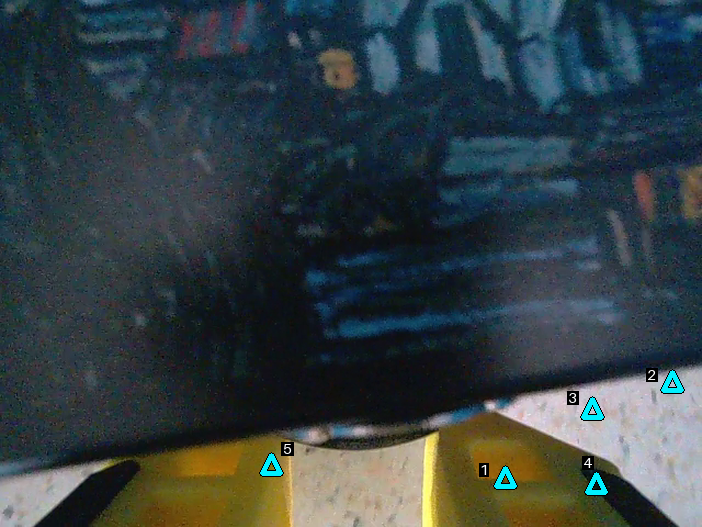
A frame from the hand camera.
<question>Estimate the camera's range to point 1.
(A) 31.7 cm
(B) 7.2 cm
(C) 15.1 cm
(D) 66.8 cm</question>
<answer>B</answer>
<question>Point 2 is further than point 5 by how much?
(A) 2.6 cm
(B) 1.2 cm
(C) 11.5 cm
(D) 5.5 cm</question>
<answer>D</answer>
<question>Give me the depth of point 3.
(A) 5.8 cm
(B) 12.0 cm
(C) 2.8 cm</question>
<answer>B</answer>
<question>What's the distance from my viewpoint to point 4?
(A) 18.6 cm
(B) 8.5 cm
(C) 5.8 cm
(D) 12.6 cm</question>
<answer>C</answer>
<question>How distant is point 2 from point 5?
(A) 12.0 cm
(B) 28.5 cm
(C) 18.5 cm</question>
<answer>A</answer>
